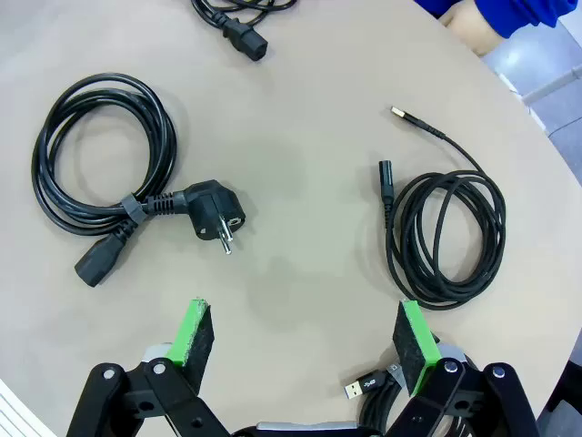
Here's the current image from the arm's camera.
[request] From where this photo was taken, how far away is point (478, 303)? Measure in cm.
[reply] 28.0 centimeters
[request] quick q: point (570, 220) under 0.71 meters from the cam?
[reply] yep
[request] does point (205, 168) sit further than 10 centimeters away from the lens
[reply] yep
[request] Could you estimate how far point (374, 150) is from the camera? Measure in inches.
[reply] 10.9 inches
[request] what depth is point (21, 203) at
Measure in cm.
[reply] 21.8 centimeters
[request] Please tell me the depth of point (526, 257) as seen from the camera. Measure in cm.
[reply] 29.9 centimeters
